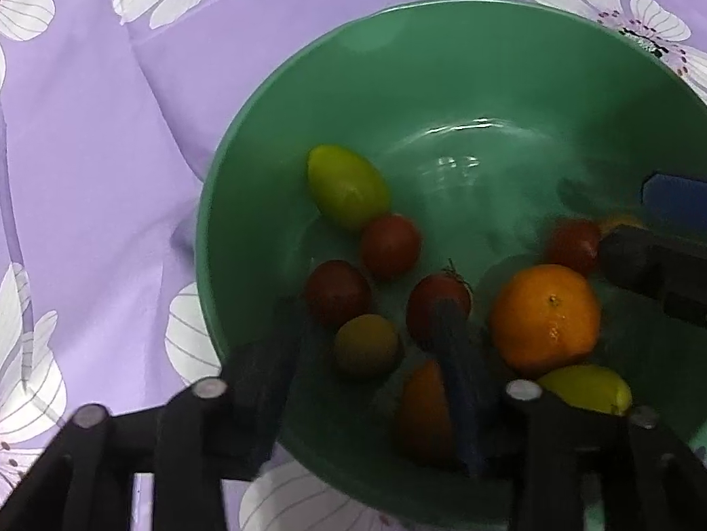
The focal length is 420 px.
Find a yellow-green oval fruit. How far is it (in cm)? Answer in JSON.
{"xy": [346, 185], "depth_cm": 18.4}
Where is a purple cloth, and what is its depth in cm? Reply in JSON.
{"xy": [112, 115], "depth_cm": 26.6}
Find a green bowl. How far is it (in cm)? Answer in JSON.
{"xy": [370, 75], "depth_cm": 18.8}
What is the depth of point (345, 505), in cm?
12.5
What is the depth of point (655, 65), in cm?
14.4
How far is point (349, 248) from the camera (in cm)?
19.6
